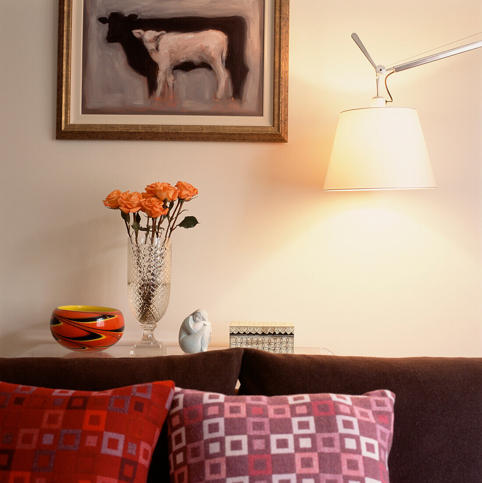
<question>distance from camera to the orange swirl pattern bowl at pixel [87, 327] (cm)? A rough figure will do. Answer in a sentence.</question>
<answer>From the viewpoint of this photo, the orange swirl pattern bowl at pixel [87, 327] is 178 centimetres away.</answer>
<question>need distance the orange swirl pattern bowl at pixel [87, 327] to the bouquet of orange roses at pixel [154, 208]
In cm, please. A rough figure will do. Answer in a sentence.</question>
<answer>From the orange swirl pattern bowl at pixel [87, 327] to the bouquet of orange roses at pixel [154, 208] it is 35 centimetres.</answer>
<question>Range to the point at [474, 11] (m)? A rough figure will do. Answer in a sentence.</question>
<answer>In camera coordinates, the point at [474, 11] has a depth of 2.01 metres.</answer>
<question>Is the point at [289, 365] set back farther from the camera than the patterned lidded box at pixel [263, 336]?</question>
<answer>Nope</answer>
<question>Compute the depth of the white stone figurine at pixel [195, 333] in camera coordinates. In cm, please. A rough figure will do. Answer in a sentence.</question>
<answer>Relative to the camera, the white stone figurine at pixel [195, 333] sits at a depth of 180 centimetres.</answer>
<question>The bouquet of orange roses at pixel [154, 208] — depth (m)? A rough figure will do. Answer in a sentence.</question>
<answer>Looking through the camera, the bouquet of orange roses at pixel [154, 208] is about 1.79 metres away.</answer>
